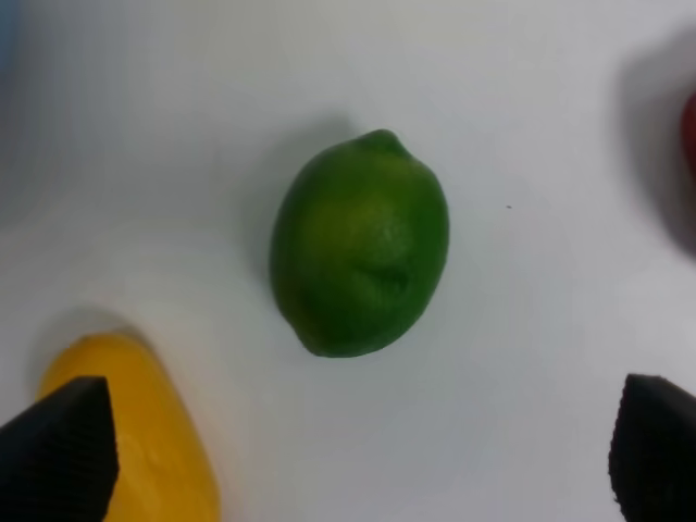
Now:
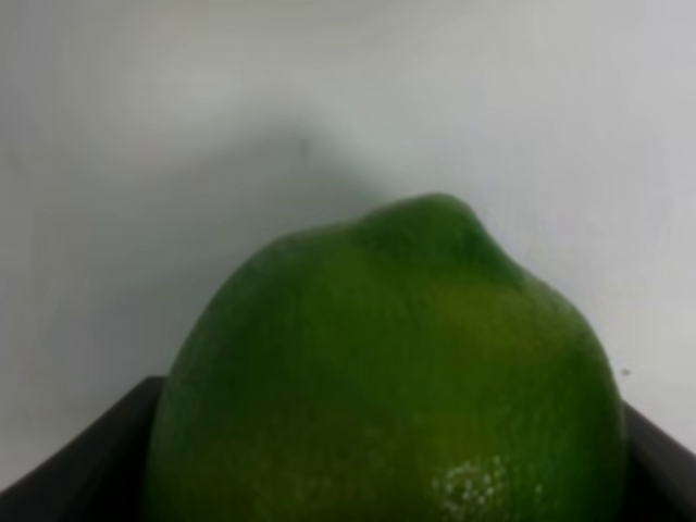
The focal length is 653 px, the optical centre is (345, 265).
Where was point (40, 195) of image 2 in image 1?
[206, 119]
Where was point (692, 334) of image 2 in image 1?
[551, 180]
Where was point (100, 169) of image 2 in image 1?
[237, 103]
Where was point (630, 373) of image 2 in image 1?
[520, 203]
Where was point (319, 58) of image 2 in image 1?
[350, 40]
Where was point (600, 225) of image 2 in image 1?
[499, 123]
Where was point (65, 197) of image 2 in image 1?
[219, 119]
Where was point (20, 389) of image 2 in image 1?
[193, 227]
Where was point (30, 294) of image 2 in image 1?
[200, 173]
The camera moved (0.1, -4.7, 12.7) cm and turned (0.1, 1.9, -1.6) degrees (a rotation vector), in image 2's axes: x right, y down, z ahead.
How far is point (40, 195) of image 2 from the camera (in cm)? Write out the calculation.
In image 1: (206, 119)
Lens distortion: small
With the camera's turn undone = (206, 119) rotated by (-0.1, -1.9, 1.6) degrees = (187, 115)
Shift in x = 187 - 40 = 147 px
Pixels from centre = 187 - 345 = -158 px
Depth = (focal length * move right - pixels from centre * move ahead) / shift = (653 * 0.1 - (-158) * 12.7) / 147 = (65.3 - (-2006.6)) / 147 = 2071.9 / 147 = 14.1 cm
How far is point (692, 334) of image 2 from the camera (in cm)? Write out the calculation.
In image 1: (551, 180)
Lens distortion: small
With the camera's turn undone = (551, 180) rotated by (-0.1, -1.9, 1.6) degrees = (530, 187)
Shift in x = 530 - 692 = -162 px
Pixels from centre = 530 - 345 = 185 px
Depth = (focal length * move right - pixels from centre * move ahead) / shift = (653 * 0.1 - 185 * 12.7) / (-162) = (65.3 - 2349.5) / (-162) = -2284.2 / (-162) = 14.1 cm
